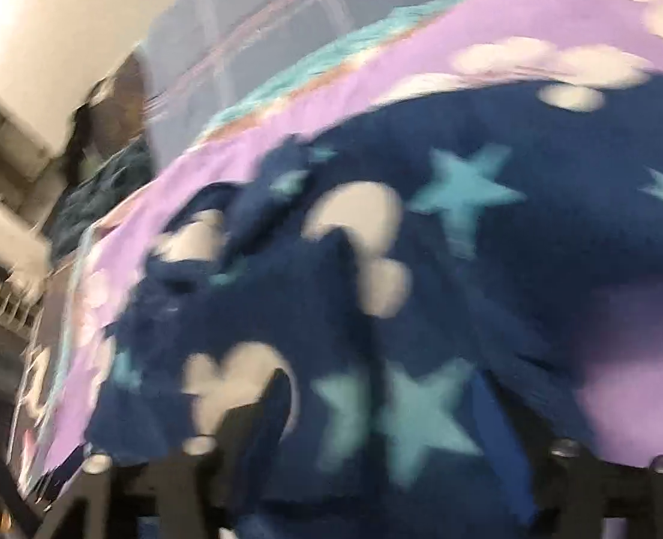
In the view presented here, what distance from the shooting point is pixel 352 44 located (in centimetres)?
59.5

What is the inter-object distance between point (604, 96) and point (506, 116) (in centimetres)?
5.7

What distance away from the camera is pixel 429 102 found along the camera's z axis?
0.678ft

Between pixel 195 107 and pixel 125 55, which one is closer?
pixel 195 107

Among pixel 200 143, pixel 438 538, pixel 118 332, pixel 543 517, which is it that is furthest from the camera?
pixel 200 143

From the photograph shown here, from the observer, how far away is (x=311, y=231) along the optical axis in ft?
0.713

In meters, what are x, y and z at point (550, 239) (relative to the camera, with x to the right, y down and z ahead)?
(0.075, -0.011, 0.112)

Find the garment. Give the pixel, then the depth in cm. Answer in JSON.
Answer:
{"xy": [440, 260], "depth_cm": 14.7}

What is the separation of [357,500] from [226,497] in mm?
86

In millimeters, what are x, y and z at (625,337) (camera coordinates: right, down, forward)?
(98, 23, 94)

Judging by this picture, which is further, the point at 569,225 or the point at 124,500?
the point at 569,225

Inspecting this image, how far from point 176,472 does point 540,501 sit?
0.079 meters

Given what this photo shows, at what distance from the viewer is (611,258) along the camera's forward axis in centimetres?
9.6

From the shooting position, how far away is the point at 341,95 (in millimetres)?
515

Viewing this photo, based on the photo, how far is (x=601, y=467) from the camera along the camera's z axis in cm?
5.7

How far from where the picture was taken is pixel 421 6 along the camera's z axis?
20.87 inches

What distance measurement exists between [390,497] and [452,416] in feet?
0.133

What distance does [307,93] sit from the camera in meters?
0.588
